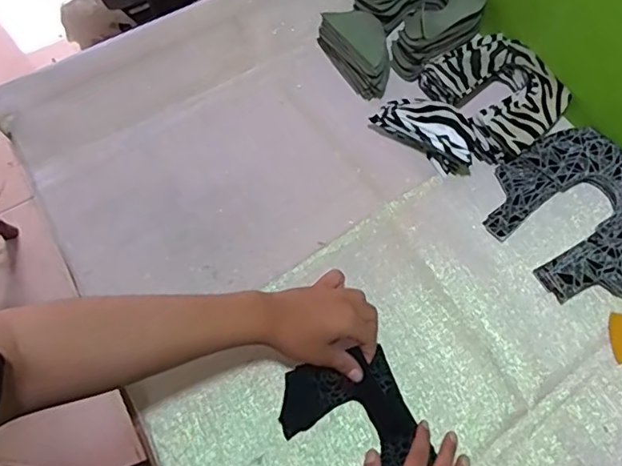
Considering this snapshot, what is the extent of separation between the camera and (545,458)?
532 millimetres

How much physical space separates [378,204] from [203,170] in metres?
0.22

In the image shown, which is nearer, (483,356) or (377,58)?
(483,356)

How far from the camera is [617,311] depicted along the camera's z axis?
0.57 m

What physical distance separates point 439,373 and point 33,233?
4.356 feet

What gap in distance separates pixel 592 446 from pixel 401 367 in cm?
19.5

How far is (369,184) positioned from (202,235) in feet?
0.67

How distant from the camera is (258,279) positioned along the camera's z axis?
633 millimetres

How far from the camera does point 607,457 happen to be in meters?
0.52

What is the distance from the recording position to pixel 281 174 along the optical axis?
68.8 cm

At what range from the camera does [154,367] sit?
1.511ft

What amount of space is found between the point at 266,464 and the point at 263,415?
4.2 cm

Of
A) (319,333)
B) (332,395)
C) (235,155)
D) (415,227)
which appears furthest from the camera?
(235,155)

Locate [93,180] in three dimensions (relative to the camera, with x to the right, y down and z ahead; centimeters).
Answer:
(-26.3, -6.9, 71.1)

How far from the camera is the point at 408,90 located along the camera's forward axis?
713 millimetres

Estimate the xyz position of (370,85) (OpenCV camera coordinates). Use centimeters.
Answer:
(7.7, -19.0, 68.0)

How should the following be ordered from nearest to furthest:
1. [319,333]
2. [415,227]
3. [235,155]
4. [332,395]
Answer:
1. [319,333]
2. [332,395]
3. [415,227]
4. [235,155]

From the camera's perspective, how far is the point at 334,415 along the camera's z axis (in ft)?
1.86

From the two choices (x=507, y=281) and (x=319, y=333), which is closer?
(x=319, y=333)

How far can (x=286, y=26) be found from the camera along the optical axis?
77.3 cm

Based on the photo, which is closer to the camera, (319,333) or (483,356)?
(319,333)

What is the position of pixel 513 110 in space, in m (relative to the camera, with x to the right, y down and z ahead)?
(0.251, -0.151, 0.639)

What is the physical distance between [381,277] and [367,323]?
0.07m
